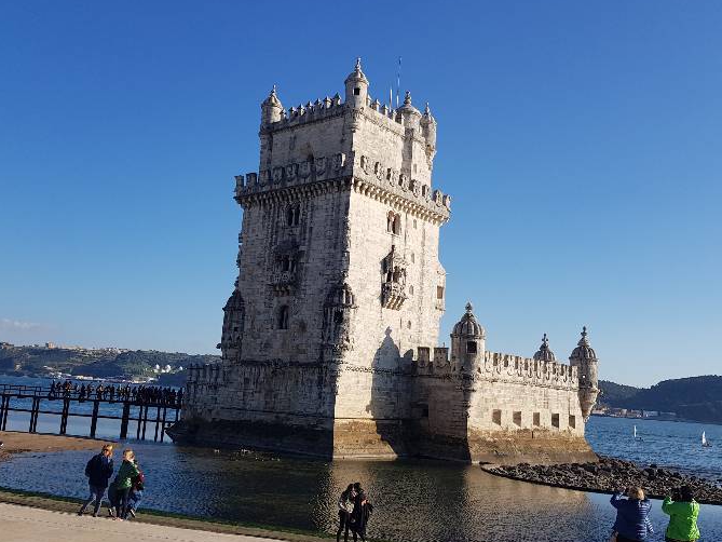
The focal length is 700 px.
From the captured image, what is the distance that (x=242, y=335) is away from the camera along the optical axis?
159ft

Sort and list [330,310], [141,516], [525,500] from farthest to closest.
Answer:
1. [330,310]
2. [525,500]
3. [141,516]

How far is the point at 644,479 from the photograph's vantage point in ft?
139

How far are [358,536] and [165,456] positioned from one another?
2446 cm

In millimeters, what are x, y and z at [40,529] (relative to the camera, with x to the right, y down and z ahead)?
(-6419, 5173, 14032)

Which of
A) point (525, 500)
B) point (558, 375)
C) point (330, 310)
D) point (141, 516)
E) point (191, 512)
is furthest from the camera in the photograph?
point (558, 375)

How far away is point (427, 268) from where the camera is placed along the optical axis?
5014 centimetres

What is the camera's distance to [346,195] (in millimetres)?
44549

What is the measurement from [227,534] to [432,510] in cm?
1287

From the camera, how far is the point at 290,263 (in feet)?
152

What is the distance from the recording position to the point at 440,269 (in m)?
51.6

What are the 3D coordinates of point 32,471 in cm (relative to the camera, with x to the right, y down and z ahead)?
(-1429, 871, 3051)

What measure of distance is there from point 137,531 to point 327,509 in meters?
11.4

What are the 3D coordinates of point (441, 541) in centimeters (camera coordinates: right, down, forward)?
(237, 792, 2051)

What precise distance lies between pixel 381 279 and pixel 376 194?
18.3 feet

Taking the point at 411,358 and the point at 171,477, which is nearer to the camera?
the point at 171,477

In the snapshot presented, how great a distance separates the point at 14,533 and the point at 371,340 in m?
32.5

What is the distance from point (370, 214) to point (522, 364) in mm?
14968

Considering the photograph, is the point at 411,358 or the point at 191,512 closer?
the point at 191,512

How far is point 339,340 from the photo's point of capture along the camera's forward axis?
4230 cm

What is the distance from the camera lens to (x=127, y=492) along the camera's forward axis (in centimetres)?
1625

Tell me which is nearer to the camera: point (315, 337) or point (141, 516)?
point (141, 516)

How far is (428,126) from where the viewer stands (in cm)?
5295
